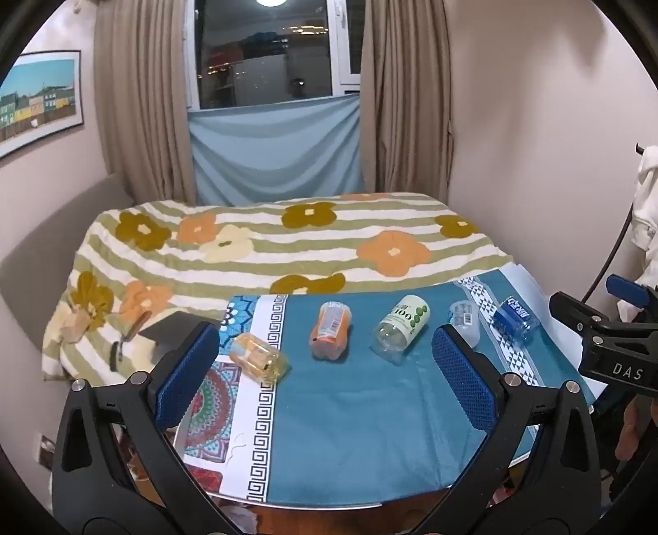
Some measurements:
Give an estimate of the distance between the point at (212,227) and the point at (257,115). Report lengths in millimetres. The distance is about 751 millimetres.
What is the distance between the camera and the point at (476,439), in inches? Roughly 9.5 inches.
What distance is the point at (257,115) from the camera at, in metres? Maybe 1.349 metres.
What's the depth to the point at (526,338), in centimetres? About 34.1 centimetres.
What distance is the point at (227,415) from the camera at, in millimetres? Maybe 306 millimetres.
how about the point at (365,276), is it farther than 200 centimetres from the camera no
